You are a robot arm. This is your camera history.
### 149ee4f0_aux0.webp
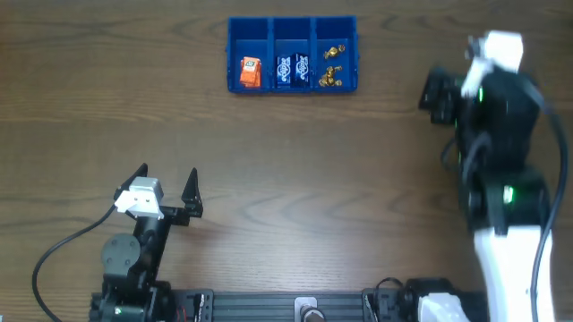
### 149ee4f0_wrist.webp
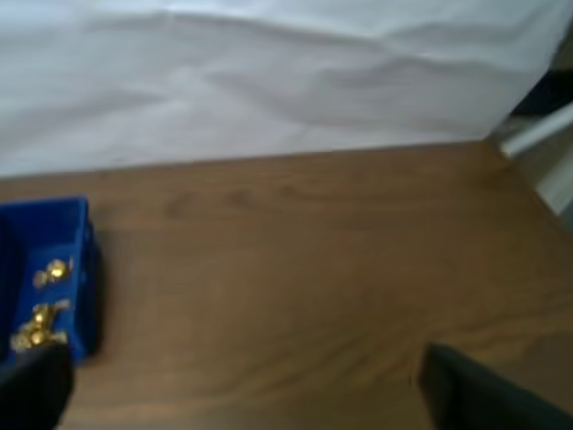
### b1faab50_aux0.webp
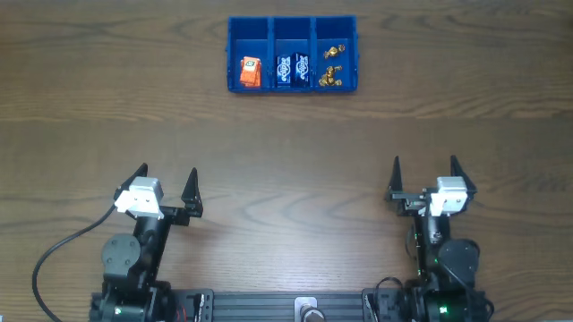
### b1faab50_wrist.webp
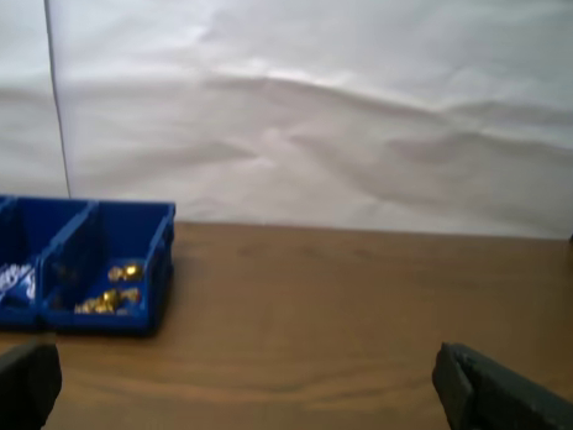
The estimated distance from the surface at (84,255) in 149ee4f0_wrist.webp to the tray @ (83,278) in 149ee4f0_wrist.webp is 1.1 inches.
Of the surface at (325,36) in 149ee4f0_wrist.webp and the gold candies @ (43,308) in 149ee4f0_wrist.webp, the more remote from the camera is the surface at (325,36) in 149ee4f0_wrist.webp.
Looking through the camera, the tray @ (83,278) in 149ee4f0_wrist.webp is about 15.0 inches away.
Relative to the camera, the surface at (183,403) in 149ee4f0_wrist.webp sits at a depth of 15.0 inches.
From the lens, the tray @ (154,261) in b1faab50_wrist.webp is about 14.9 inches away.
